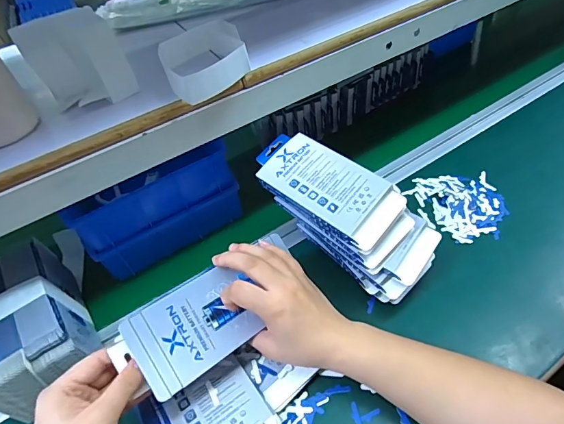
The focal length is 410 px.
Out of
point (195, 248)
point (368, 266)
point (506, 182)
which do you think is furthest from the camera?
point (195, 248)

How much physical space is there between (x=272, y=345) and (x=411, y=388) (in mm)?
134

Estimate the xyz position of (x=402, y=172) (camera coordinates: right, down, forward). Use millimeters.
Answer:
(190, -62, 619)

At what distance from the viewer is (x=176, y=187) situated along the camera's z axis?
528 mm

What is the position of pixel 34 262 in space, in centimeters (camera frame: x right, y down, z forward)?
(-27.4, 5.5, 49.6)

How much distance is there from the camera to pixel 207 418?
403mm

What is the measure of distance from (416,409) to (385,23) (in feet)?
1.33

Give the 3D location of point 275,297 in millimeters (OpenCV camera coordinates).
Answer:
(-4, 79, 385)

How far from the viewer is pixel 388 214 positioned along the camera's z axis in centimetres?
42.5

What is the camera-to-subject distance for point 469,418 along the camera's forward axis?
0.33 metres

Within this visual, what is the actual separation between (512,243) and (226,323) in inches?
14.41

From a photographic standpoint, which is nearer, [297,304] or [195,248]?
[297,304]

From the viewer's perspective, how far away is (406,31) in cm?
48.5

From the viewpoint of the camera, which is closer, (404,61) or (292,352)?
(292,352)

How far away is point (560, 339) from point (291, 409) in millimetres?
289

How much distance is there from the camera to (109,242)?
1.683ft

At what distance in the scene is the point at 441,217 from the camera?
0.53m

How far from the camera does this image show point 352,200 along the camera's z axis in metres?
0.42

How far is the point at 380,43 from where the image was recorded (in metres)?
0.48

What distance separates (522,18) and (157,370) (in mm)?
1486

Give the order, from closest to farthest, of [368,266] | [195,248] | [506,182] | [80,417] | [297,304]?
[80,417] < [297,304] < [368,266] < [506,182] < [195,248]

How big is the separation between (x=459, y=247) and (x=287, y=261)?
23.3 cm

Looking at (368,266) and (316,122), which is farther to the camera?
(316,122)
